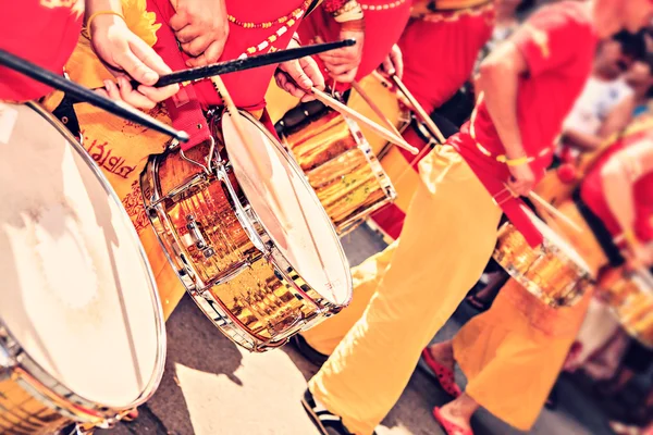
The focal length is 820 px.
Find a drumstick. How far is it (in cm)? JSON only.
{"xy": [247, 63], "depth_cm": 125.9}
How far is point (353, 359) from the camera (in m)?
1.884
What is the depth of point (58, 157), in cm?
126.5
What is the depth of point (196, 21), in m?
1.345
